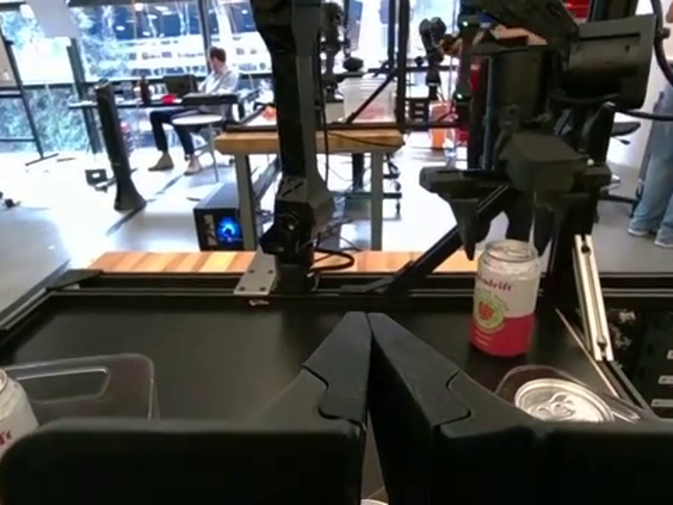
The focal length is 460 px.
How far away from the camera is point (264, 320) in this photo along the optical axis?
2.028 feet

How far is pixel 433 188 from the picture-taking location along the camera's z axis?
0.453 meters

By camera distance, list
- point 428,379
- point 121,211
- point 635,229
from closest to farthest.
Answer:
point 428,379 → point 635,229 → point 121,211

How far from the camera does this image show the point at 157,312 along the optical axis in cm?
64.6

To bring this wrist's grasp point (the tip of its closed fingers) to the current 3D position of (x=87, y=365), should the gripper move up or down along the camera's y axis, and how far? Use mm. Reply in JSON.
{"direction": "down", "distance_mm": 75}

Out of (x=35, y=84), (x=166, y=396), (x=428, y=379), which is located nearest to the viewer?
(x=428, y=379)

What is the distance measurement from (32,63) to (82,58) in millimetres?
482

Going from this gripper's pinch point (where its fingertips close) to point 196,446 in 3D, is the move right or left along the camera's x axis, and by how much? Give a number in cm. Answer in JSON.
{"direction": "left", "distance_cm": 1.8}

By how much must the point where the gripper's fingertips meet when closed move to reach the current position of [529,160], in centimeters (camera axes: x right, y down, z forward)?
(15.7, -9.9, 28.3)

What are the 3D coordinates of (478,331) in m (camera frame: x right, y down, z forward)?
(0.163, 0.091, 0.524)

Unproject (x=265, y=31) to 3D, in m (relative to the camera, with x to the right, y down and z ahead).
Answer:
(-0.078, -0.244, 0.499)

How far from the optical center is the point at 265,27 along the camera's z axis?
495mm

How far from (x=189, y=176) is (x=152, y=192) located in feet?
1.316

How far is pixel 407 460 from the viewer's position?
0.235ft

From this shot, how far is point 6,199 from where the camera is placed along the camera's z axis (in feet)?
12.194

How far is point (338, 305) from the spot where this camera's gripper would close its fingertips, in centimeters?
53.4

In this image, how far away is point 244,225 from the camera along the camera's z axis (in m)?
2.073

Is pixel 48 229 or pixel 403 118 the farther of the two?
pixel 48 229

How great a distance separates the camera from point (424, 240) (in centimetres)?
274.7

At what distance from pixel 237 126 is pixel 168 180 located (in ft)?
7.607

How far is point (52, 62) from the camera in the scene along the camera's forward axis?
4.226 m

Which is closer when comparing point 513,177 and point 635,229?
point 513,177

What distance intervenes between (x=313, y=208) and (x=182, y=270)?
29.6 cm

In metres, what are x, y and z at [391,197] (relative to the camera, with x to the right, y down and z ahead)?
(0.404, -0.406, 3.356)

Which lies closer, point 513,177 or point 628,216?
point 513,177

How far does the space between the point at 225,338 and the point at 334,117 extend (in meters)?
1.599

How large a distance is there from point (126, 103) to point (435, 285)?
12.843 ft
